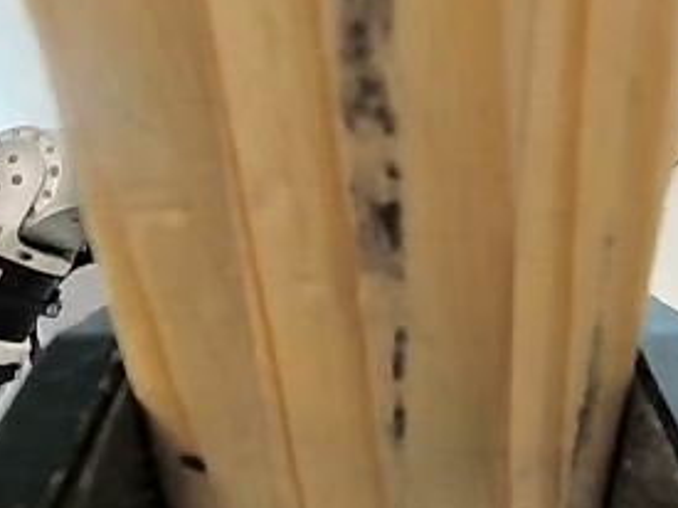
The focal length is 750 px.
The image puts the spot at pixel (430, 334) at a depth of 6.0cm.
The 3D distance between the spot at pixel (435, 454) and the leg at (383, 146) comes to 2.8cm.
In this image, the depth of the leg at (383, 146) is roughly 5.4cm.
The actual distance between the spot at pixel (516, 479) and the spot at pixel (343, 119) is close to 3.6cm.
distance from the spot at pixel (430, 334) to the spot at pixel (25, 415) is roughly 3.5cm
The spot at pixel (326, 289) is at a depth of 5.8cm.
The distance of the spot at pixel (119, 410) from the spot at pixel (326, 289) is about 2.2cm.
